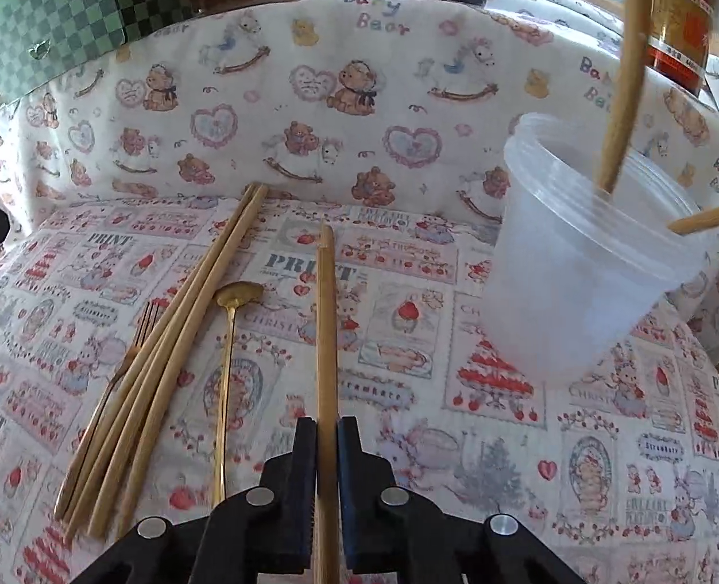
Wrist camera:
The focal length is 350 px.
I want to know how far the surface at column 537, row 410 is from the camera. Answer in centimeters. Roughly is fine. about 15 cm
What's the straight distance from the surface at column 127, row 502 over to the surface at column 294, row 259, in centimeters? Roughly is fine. about 16 cm
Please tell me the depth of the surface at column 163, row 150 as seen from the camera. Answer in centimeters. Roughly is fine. about 22 cm
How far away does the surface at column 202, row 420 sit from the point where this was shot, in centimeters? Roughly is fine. about 14 cm
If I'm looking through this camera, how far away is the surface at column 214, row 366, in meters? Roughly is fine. about 0.16 m
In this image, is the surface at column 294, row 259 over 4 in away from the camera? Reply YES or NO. YES
